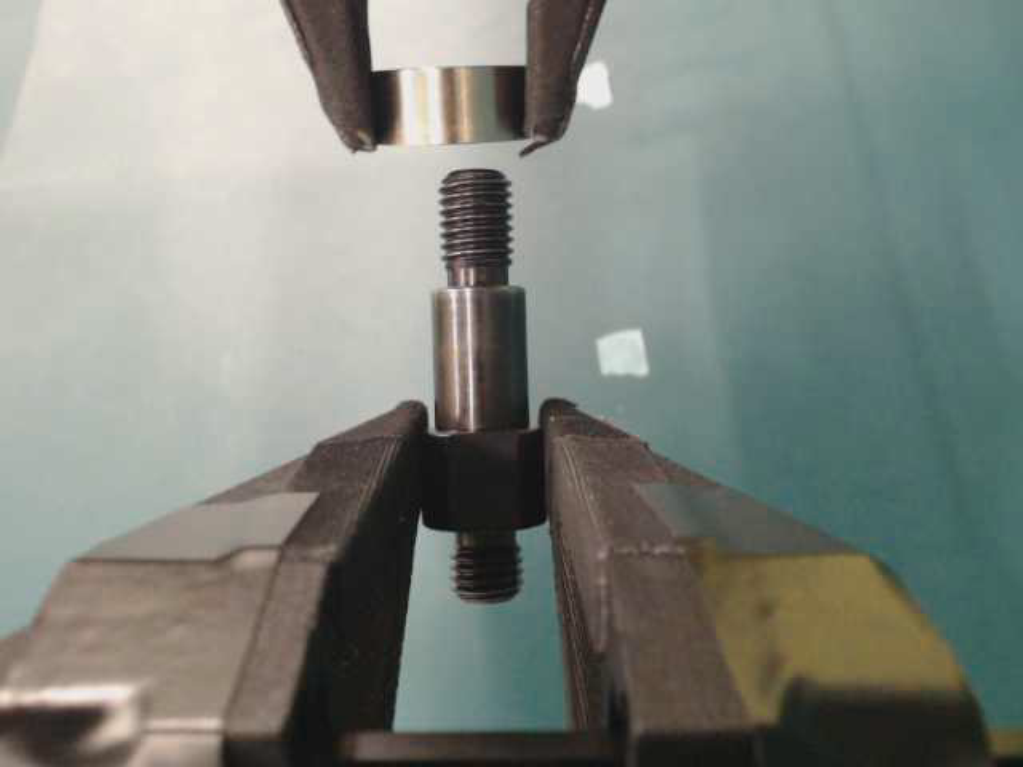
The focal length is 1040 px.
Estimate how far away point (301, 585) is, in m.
0.08
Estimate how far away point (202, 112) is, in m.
0.32
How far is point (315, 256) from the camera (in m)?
0.29
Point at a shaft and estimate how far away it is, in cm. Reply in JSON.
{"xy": [477, 360], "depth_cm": 15.8}
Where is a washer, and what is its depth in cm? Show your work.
Location: (456, 107)
Opposite edges: (376, 106), (525, 106)
Size in the image = 525 - 376 = 149 px
Actual size: about 1.9 cm
Distance = focal length * actual size / size in the image = 1040 * 1.9 / 149 = 13.3 cm
